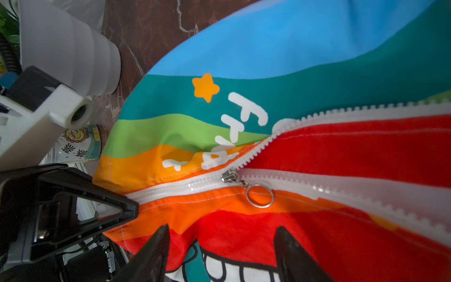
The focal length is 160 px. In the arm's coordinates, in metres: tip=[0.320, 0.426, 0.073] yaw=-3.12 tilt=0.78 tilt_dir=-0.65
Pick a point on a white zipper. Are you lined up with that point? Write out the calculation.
White zipper: at (209, 181)
Spot straight below the gripper: (251, 207)
Error right in the image: about -0.038 m
Error up in the image: about 0.016 m
Image right, in the arm's axes = (cos(yaw), sin(yaw)) = (cos(-3.12), sin(-3.12)) = (-1.000, -0.022)
Image up, in the arm's axes = (-sin(yaw), cos(yaw)) = (0.022, -1.000)
Move = error right * image right + error up * image up = -0.038 * (-1.000, -0.022) + 0.016 * (0.022, -1.000) = (0.038, -0.015) m
New position = tip + move = (0.320, 0.426) + (0.038, -0.015) = (0.358, 0.411) m
Distance to move = sqrt(0.038^2 + (-0.015)^2) = 0.041 m
Lined up (within 0.02 m)? 0.041 >= 0.02, so no
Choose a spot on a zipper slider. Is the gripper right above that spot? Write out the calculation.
Zipper slider: at (231, 176)
Spot straight below the gripper: (251, 207)
Error right in the image: about -0.017 m
Error up in the image: about 0.021 m
Image right, in the arm's axes = (cos(yaw), sin(yaw)) = (cos(-3.12), sin(-3.12)) = (-1.000, -0.022)
Image up, in the arm's axes = (-sin(yaw), cos(yaw)) = (0.022, -1.000)
Move = error right * image right + error up * image up = -0.017 * (-1.000, -0.022) + 0.021 * (0.022, -1.000) = (0.017, -0.021) m
New position = tip + move = (0.320, 0.426) + (0.017, -0.021) = (0.337, 0.405) m
Distance to move = sqrt(0.017^2 + (-0.021)^2) = 0.027 m
Lined up (within 0.02 m)? 0.027 >= 0.02, so no
